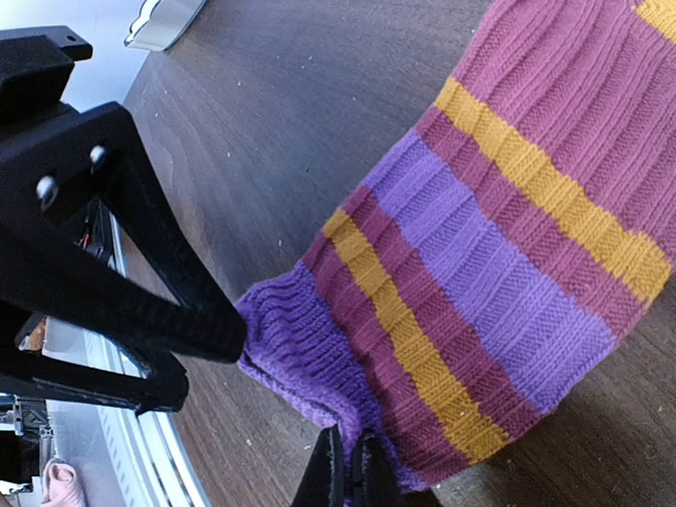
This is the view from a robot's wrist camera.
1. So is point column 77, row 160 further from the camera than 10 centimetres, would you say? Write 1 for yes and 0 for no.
0
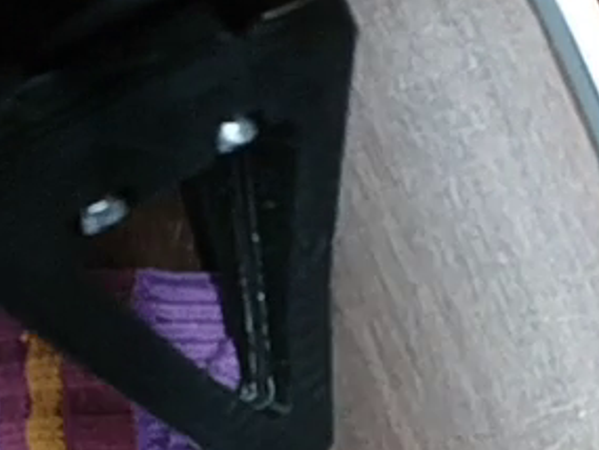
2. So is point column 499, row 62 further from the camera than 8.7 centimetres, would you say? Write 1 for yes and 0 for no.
1
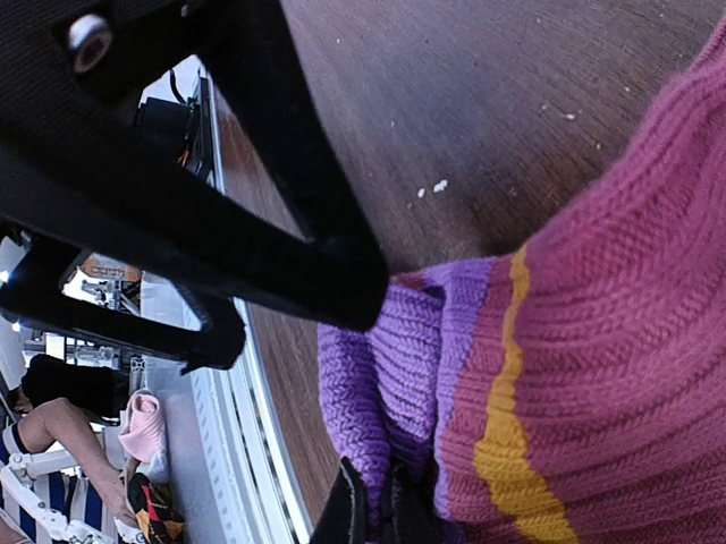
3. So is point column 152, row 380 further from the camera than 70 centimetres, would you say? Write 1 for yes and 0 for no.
0
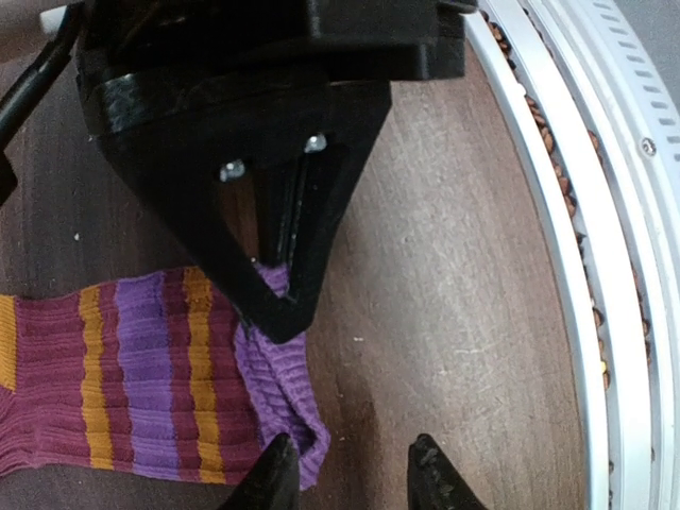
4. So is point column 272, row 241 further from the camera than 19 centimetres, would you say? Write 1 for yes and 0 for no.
0
